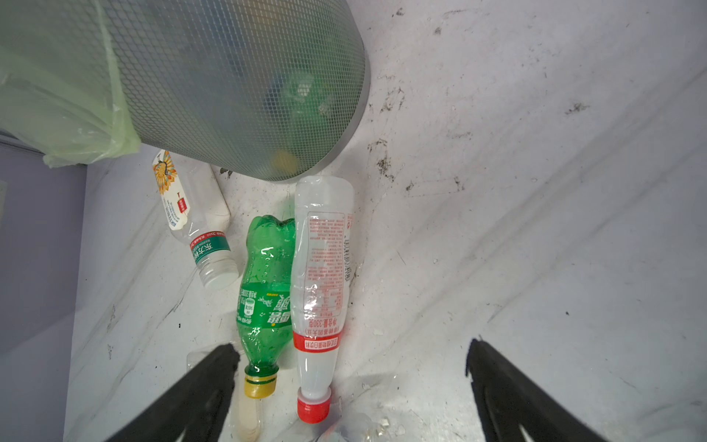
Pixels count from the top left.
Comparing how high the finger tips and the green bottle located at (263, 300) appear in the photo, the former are lower.
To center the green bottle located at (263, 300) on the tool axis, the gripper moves 83mm to the left and 83mm down.
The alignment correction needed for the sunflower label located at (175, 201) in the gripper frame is 224mm to the left and 38mm down.
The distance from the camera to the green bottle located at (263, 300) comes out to 234mm.
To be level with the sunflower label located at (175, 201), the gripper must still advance 225mm.
